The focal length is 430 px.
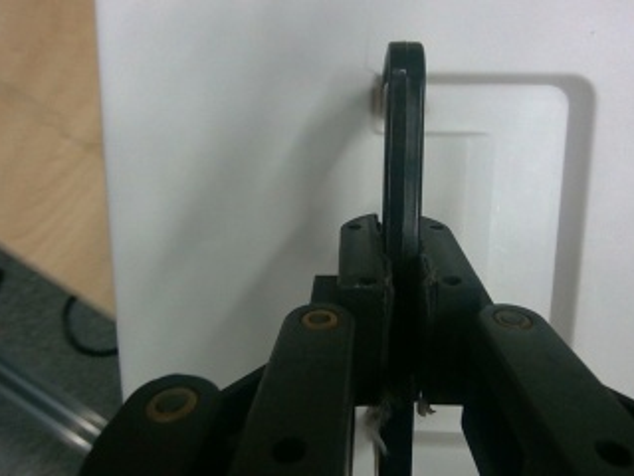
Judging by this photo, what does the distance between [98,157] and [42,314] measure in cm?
92.6

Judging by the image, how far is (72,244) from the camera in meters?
0.27

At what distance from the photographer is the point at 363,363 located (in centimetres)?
7.8

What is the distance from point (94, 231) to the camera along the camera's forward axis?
262 millimetres

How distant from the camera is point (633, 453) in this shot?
46 millimetres

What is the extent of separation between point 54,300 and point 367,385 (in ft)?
3.63

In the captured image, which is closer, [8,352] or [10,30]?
[10,30]

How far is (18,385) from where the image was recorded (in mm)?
1023

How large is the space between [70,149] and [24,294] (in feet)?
3.05

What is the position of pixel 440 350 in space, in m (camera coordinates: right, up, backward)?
(0.023, -0.020, -0.077)

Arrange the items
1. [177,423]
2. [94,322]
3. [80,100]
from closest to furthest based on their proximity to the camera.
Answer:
[177,423] < [80,100] < [94,322]

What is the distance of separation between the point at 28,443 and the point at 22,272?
0.39 metres

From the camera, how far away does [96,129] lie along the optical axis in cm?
25.5

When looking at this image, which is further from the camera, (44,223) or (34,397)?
(34,397)

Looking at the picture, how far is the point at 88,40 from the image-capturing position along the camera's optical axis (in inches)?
9.83

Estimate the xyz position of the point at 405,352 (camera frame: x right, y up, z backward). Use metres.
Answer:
(0.018, -0.023, -0.085)

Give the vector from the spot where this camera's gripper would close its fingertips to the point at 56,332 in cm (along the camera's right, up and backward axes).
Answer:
(-60.6, -20.7, -89.9)

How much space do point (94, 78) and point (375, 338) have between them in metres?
0.25

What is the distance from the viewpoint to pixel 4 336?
1031mm

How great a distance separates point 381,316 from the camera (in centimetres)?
7.7

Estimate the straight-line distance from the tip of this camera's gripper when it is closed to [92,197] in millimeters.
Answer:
213

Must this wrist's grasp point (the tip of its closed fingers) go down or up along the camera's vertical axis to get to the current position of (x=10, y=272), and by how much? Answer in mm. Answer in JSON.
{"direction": "down", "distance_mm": 72}

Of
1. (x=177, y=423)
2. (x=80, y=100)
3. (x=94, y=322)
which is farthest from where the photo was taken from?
(x=94, y=322)

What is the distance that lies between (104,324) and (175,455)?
3.455 ft

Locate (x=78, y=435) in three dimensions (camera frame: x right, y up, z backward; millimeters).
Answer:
(-537, -446, -1006)

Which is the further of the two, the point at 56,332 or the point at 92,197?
the point at 56,332

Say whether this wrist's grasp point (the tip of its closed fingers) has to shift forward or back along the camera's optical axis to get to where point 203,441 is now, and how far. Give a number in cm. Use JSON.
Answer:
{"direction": "back", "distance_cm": 5.7}
